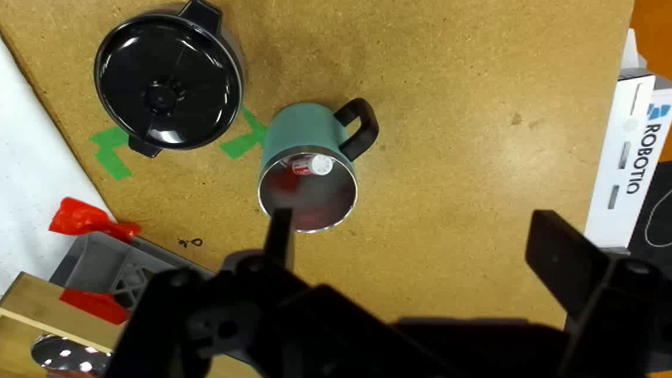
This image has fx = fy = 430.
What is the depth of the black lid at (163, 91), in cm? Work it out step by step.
Physical span ≈ 11.6 cm
Endpoints: (142, 140), (193, 22)
Apparent span = √((193 - 142)² + (140 - 22)²) = 129 px
Depth = focal length · physical span / apparent span = 430 · 11.6 / 129 = 38.7 cm
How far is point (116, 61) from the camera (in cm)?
35.2
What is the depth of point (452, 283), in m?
0.623
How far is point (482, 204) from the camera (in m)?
0.550
